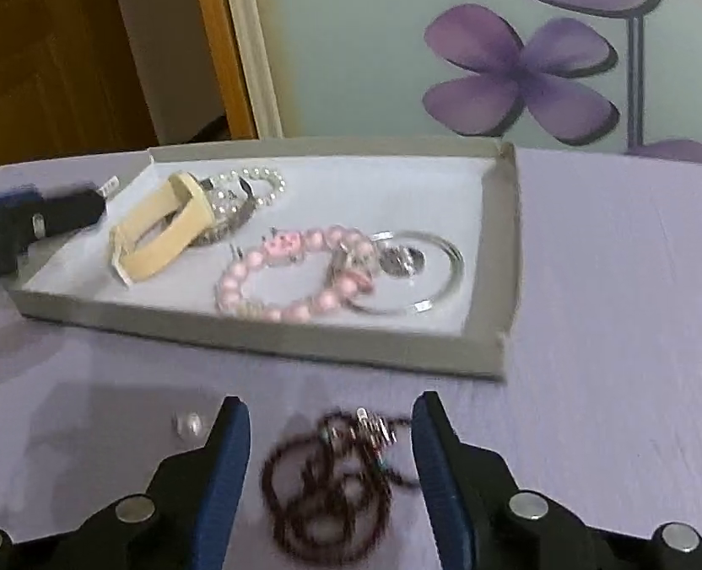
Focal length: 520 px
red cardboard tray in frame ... false
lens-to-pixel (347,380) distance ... 9 in
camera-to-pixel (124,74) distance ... 67 in
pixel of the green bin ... can't see any green bin
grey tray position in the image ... (266,334)
